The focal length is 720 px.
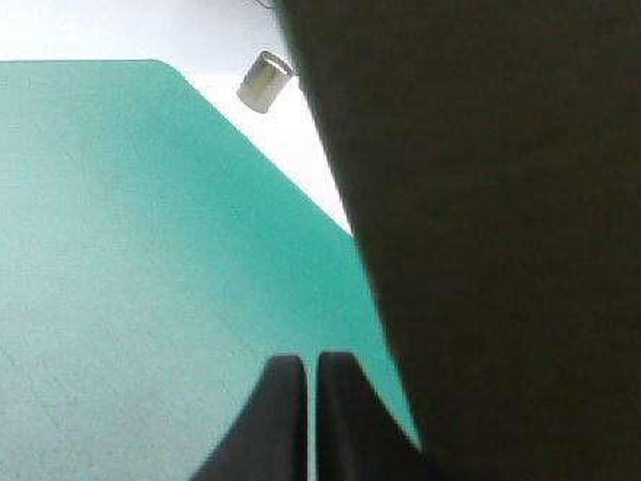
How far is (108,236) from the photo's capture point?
0.555 metres

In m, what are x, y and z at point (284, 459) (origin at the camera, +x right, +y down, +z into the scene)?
(-0.004, 0.026, 0.085)

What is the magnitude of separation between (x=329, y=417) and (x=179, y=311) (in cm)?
45.2

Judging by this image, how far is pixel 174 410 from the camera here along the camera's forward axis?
1.508 feet

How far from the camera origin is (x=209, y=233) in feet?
2.071

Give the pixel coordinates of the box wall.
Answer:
[574,267]

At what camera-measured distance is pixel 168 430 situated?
1.461ft

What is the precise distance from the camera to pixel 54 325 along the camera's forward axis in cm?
45.9

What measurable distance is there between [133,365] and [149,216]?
0.565ft

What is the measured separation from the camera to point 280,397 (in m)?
0.099

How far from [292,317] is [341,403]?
50.9 centimetres

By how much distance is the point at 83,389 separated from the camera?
0.435 meters

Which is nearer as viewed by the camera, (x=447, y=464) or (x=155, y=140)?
(x=447, y=464)

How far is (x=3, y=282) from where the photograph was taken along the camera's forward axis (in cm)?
46.5

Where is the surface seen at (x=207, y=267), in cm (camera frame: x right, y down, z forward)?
(-9.3, 2.2, 59.5)

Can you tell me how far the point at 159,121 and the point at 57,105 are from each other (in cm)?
11.1

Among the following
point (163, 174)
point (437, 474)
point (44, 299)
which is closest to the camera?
point (437, 474)

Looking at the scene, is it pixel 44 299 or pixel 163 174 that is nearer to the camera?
pixel 44 299
